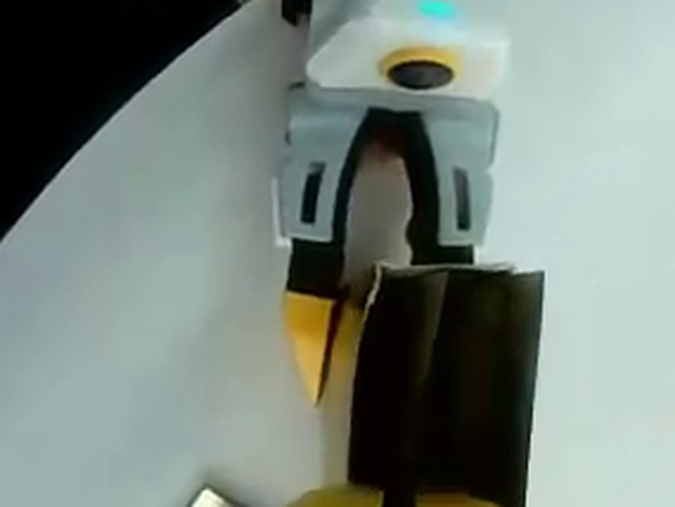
[request] Need the camera-distance difference: the spot at pixel (x=626, y=420) minus the spot at pixel (x=15, y=373). (Unit: millimeters) Roughly is fine.
[reply] 38
[request] Need the camera-distance difference: the spot at pixel (x=671, y=34) minus the spot at pixel (x=256, y=323). (Unit: millimeters) Roughly is fine.
[reply] 72
[request] Give the depth of the spot at pixel (x=510, y=193) relative to the camera. (Unit: millimeters) Roughly is fine.
[reply] 286
[request] how far between the spot at pixel (x=15, y=373) and the spot at pixel (x=60, y=401)
(Unit: millimeters) Roughly is fine.
[reply] 33
[request] Compute the depth of the spot at pixel (x=60, y=401) in camera coordinates. (Unit: millimeters) Roughly is fine.
[reply] 237
